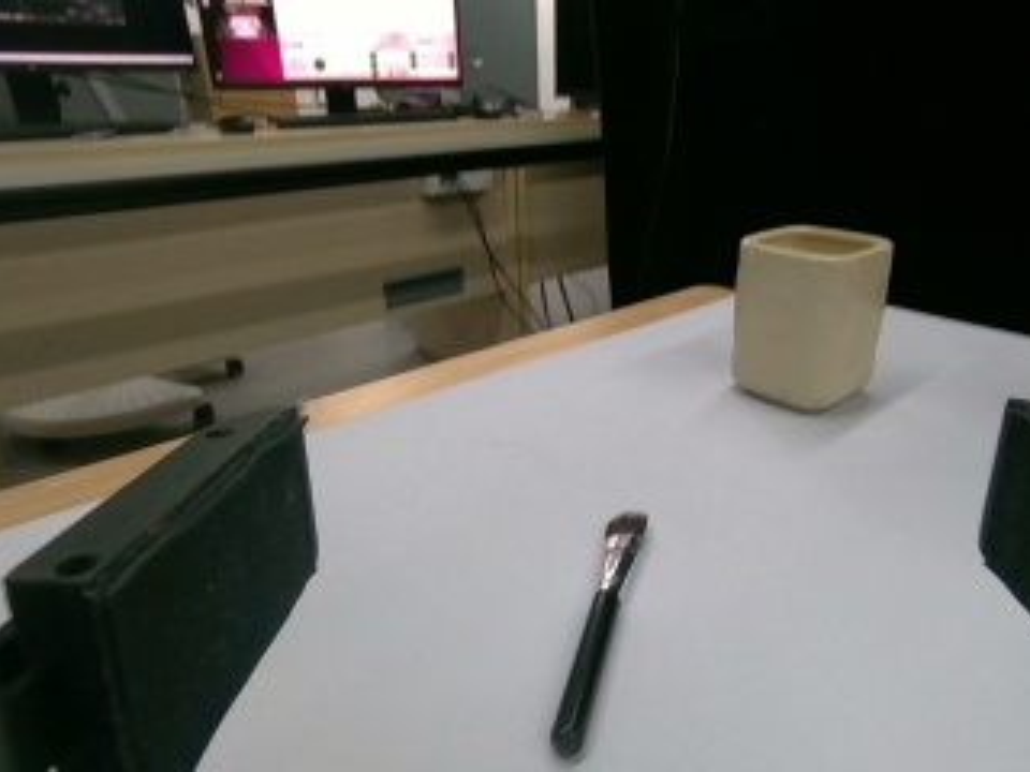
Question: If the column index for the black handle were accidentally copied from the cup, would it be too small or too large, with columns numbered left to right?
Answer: too large

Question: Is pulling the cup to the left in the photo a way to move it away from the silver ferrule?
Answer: no

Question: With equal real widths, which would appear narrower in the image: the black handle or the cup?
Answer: the cup

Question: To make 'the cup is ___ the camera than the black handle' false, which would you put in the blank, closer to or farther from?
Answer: closer to

